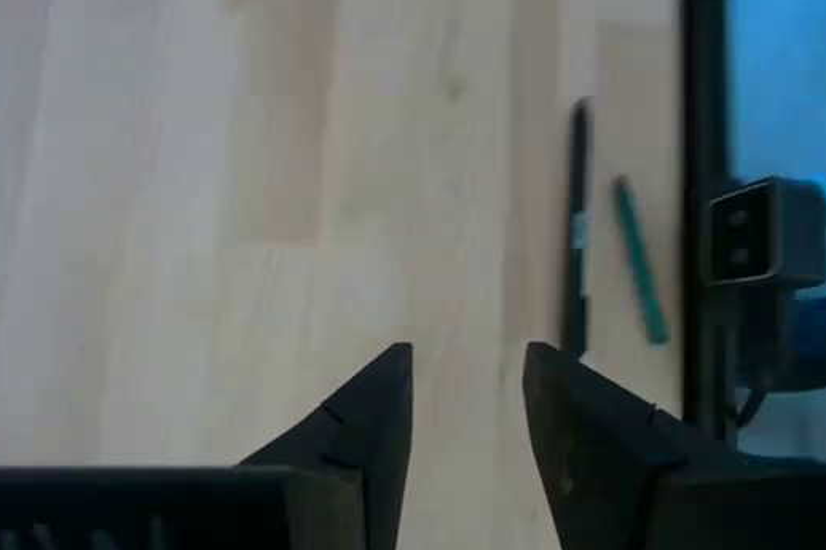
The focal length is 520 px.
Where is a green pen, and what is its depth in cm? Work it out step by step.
Pixel: (638, 255)
Edges: (618, 178), (660, 343)
Apparent size = sqrt((660 - 618)**2 + (343 - 178)**2) = 170 px
Physical size ~ 8.9 cm
Depth = focal length * physical size / apparent size = 520 * 8.9 / 170 = 27.2 cm
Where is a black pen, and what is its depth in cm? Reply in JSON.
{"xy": [573, 217], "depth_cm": 26.6}
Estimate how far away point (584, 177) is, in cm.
26.8
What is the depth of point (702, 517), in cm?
4.8
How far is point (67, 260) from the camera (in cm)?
24.3
